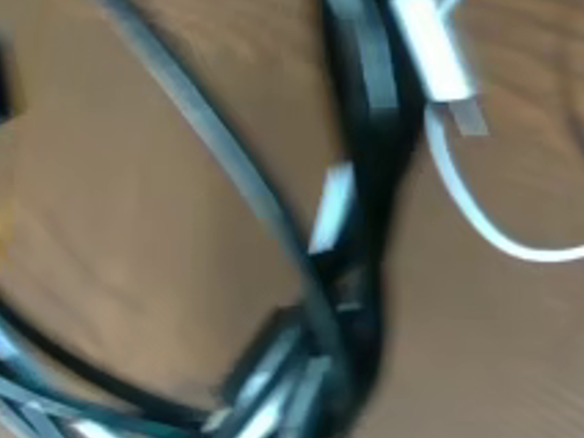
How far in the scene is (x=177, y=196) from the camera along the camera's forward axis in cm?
60.8

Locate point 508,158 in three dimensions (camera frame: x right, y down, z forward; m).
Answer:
(0.084, -0.023, 0.341)

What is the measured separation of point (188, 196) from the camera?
591 mm

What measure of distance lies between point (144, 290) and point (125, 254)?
0.05 metres

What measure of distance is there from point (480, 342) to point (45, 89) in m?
0.68

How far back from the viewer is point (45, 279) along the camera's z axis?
84.4 cm

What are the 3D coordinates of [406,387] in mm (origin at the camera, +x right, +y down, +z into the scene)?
(49, 72, 378)

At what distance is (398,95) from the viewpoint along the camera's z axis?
14.2cm

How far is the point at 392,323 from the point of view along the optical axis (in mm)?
398

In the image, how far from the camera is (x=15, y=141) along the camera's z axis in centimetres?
100.0

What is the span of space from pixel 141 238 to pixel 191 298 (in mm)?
99

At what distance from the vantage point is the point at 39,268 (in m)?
0.87

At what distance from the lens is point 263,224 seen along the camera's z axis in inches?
19.73

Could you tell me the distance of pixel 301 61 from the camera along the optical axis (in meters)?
0.49

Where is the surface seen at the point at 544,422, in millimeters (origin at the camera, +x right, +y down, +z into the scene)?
(89, 72, 308)
